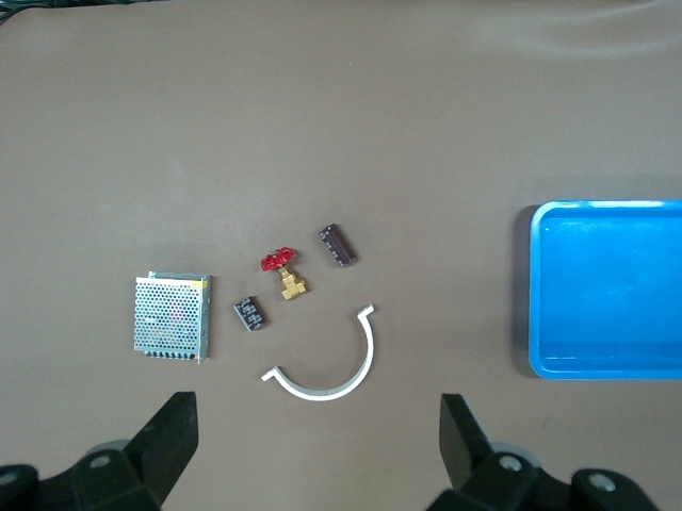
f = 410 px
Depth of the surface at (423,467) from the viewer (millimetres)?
~644 millimetres
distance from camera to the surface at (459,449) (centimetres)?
~12.3 centimetres
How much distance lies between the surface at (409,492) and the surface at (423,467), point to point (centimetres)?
~4.5 centimetres
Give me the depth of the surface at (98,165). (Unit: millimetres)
~633 millimetres
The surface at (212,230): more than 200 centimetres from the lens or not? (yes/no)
No
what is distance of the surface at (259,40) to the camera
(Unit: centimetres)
~62.1 centimetres
